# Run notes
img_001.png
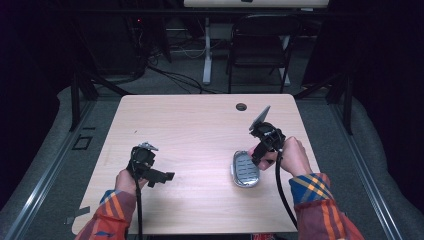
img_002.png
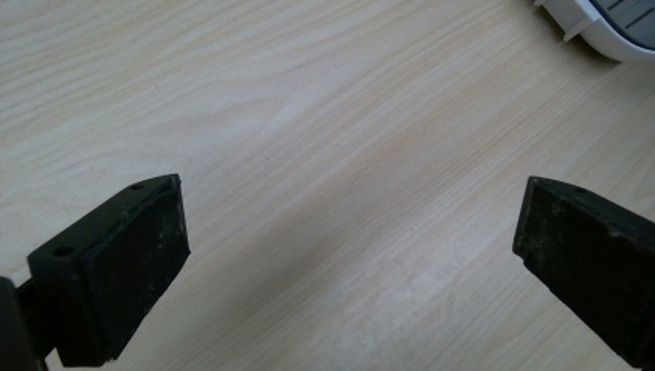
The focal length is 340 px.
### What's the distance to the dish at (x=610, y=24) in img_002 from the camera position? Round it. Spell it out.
Twenty-one centimetres.

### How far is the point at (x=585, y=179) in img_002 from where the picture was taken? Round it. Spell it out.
Twenty-two centimetres.

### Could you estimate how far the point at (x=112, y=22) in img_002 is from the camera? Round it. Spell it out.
Eighteen centimetres.

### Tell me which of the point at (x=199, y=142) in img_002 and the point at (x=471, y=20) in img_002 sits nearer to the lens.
The point at (x=199, y=142) in img_002.

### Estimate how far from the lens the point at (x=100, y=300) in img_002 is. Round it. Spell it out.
Six centimetres.

